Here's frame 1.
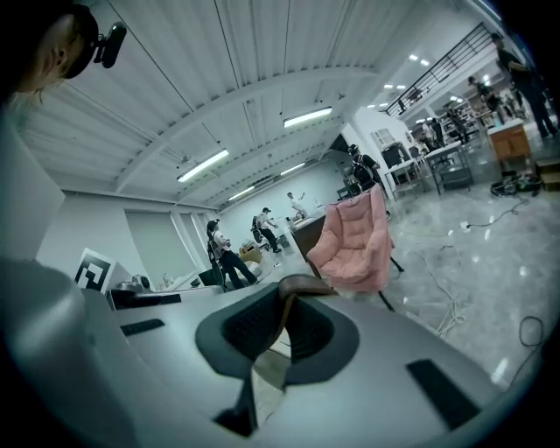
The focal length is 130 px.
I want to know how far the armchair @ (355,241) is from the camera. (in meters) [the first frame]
about 1.13 m

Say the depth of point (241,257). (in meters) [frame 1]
about 3.87 m

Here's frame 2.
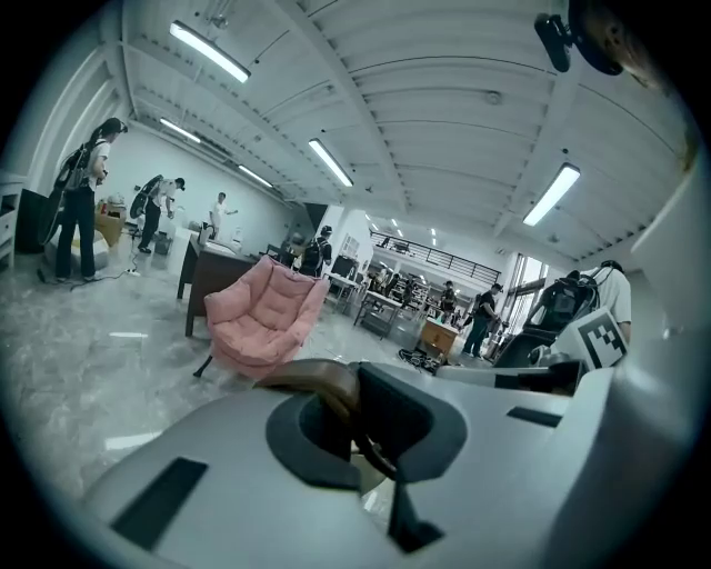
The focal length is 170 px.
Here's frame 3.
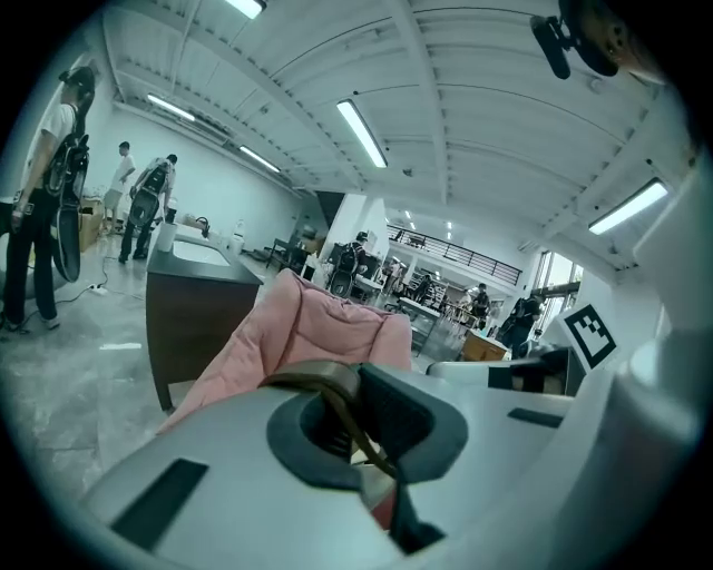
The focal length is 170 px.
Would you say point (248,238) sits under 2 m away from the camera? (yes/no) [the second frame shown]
no

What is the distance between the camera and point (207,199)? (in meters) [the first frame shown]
about 4.55 m

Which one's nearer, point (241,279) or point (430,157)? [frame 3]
point (241,279)

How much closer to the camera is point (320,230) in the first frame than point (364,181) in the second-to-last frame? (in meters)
1.61 m

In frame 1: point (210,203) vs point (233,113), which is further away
point (210,203)

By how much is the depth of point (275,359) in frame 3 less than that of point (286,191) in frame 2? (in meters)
3.91 m

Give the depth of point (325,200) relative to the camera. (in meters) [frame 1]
about 4.70 m

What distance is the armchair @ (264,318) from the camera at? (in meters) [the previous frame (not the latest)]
about 1.13 m

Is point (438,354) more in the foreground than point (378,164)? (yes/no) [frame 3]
no

